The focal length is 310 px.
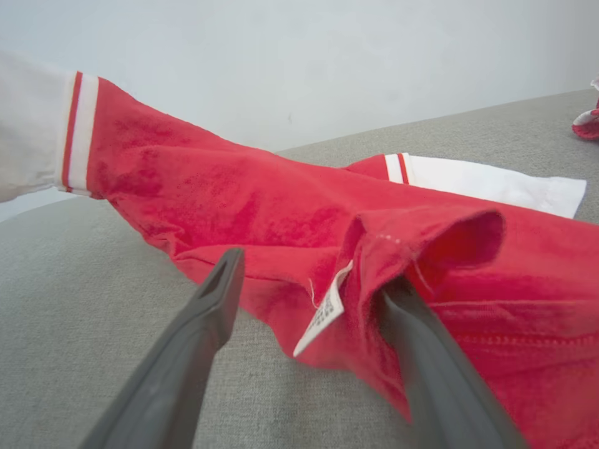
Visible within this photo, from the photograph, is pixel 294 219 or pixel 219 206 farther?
pixel 219 206

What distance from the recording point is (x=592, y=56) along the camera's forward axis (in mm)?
455

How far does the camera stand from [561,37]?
452mm

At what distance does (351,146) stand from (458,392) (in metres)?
0.339

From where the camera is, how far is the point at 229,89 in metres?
0.566

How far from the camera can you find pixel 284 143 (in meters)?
0.608

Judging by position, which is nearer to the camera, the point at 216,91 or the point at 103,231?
the point at 103,231

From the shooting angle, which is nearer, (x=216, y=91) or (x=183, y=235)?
(x=183, y=235)

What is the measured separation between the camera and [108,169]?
219 millimetres

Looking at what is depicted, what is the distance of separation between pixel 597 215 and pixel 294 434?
221 mm

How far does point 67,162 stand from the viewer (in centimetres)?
21.2

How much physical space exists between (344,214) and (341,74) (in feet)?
1.438

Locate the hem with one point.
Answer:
(415, 249)

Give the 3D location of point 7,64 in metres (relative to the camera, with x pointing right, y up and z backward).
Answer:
(-0.189, 0.104, -0.204)

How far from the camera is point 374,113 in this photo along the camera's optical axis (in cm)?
55.9

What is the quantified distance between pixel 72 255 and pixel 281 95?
0.412 metres

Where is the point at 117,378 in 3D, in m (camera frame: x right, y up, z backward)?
(-0.112, -0.095, -0.183)

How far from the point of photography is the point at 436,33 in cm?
47.8
